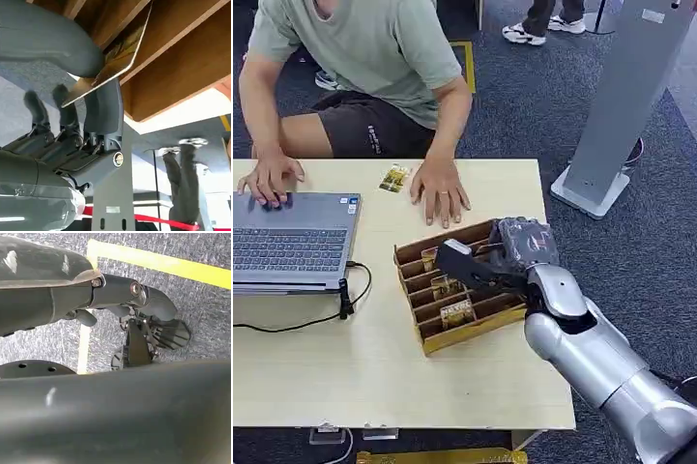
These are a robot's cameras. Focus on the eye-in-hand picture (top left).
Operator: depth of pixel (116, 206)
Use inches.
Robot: about 38.9 inches
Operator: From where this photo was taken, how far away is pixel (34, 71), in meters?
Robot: about 1.362 meters
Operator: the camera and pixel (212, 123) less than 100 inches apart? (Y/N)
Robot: Y
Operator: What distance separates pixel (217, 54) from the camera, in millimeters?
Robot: about 125 millimeters
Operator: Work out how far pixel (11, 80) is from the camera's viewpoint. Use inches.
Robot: about 56.7 inches
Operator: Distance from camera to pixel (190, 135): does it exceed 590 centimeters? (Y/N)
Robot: N
